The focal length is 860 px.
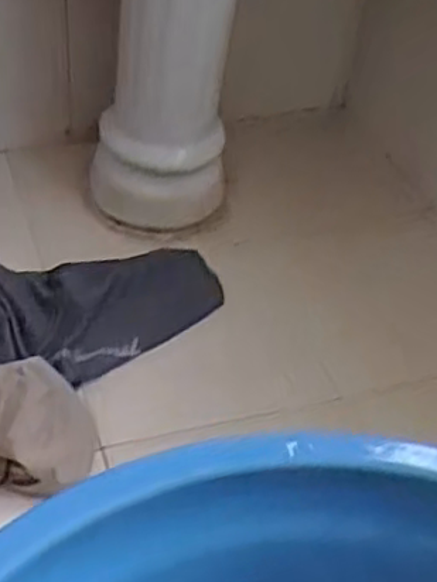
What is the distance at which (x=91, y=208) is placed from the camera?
4.550 ft

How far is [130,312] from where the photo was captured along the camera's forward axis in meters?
1.105

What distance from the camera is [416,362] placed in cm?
111.7

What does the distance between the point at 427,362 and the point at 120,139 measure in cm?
53.8

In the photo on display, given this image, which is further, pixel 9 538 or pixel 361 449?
pixel 361 449

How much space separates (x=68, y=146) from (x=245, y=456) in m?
1.000

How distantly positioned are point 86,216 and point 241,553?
904 millimetres

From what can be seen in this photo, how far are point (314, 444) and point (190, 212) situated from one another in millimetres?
851

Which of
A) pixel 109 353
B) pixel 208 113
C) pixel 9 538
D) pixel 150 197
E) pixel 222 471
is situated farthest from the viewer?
pixel 150 197

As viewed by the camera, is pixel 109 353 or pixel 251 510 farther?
pixel 109 353

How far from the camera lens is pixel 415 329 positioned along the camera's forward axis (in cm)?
115.4

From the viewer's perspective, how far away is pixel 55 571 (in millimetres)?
414

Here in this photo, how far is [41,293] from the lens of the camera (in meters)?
1.098

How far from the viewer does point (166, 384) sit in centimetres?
105.7

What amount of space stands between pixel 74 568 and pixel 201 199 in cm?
89.1

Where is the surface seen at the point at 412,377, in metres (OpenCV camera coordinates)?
(0.239, 0.109, 1.100)

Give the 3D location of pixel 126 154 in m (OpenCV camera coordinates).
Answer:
(-0.139, -0.205, 1.278)

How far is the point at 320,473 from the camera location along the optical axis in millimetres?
470

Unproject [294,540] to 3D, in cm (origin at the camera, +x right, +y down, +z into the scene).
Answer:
(4.2, 13.8, 48.1)

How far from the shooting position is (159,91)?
3.828ft

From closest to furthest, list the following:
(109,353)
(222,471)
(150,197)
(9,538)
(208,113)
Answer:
(9,538) < (222,471) < (109,353) < (208,113) < (150,197)

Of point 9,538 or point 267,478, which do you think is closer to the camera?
point 9,538

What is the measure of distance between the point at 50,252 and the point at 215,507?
2.989 feet
